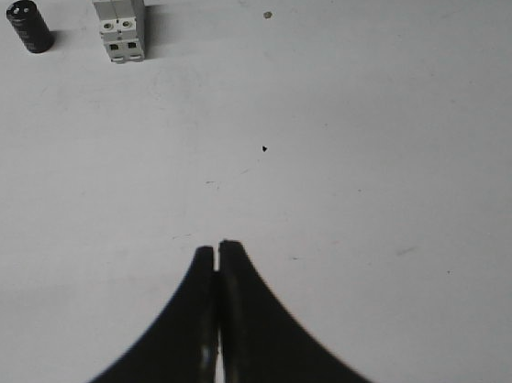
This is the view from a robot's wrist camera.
<question>How wide must the gripper open to fit around the black cylinder at (23, 15)?</question>
<answer>approx. 28 mm</answer>
